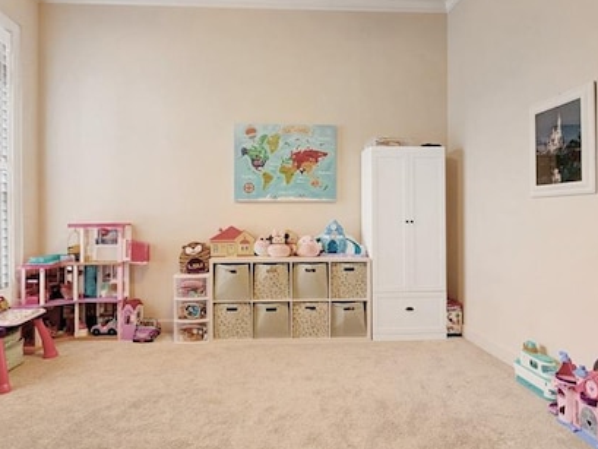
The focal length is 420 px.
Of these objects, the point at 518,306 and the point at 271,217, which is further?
the point at 271,217

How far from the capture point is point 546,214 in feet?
8.62

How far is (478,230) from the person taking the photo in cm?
342

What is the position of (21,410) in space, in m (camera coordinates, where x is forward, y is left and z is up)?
(2.13, 1.48, -0.99)

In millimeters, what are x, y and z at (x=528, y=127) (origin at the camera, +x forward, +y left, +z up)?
(2783, -1469, 618)

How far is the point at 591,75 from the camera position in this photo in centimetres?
231

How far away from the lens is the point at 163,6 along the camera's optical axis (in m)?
3.75

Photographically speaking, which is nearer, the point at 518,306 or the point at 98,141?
the point at 518,306

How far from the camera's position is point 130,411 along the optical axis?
2.14 m

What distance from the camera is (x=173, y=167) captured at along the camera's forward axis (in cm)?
379

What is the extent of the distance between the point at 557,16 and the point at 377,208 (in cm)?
171

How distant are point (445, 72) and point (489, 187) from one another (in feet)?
4.63

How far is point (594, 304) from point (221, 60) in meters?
3.35

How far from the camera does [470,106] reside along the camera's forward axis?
3.57 meters

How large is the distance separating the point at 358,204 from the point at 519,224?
1.43 m

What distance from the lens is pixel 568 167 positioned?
2.44 meters

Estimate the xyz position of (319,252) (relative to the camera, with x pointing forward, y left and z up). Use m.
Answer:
(3.67, -0.17, -0.25)

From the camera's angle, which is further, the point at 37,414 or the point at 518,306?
the point at 518,306

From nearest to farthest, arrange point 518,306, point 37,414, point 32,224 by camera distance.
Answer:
1. point 37,414
2. point 518,306
3. point 32,224

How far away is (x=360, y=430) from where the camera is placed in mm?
1974

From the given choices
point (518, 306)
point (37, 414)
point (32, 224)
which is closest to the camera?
point (37, 414)

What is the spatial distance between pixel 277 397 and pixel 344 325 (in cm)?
128

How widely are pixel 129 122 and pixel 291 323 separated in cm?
231
